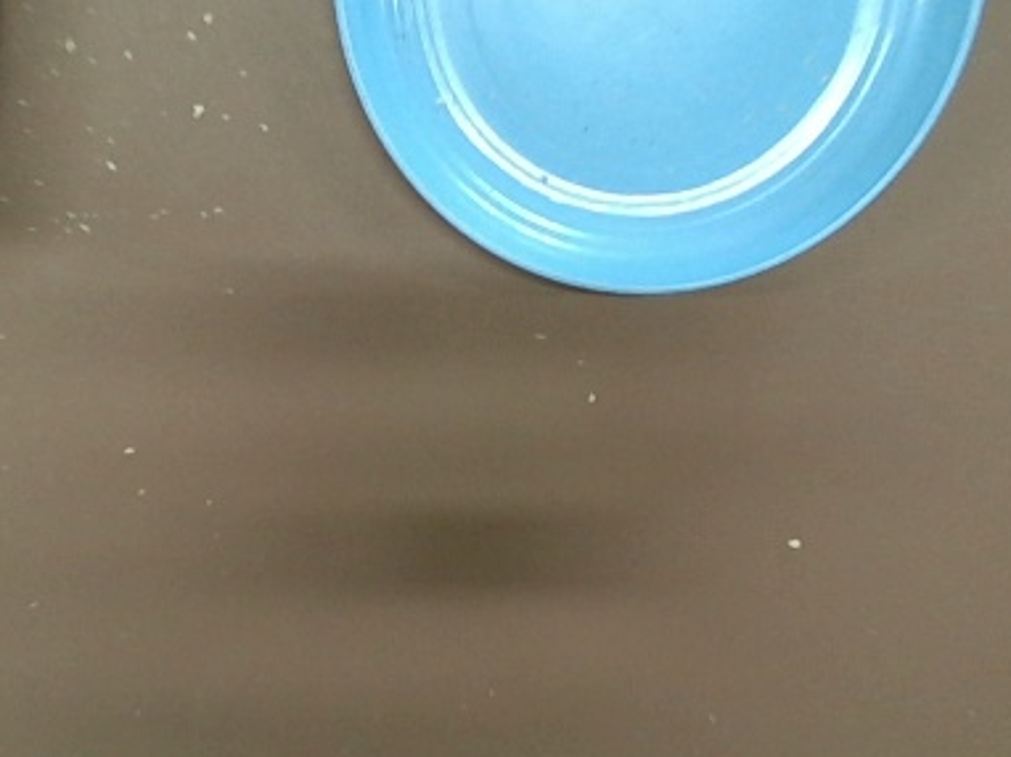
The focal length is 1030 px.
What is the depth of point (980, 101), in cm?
34.5
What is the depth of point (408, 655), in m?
0.413
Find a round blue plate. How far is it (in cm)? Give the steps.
Position in the image: (660, 6)
Edge pixels: (342, 30), (975, 30)
Span in pixels = 975 − 342 = 633 px
True span ≈ 19.4 cm
Distance = focal length × true span / span in pixels = 1030 × 19.4 / 633 = 31.6 cm
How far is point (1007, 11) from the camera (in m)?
0.336
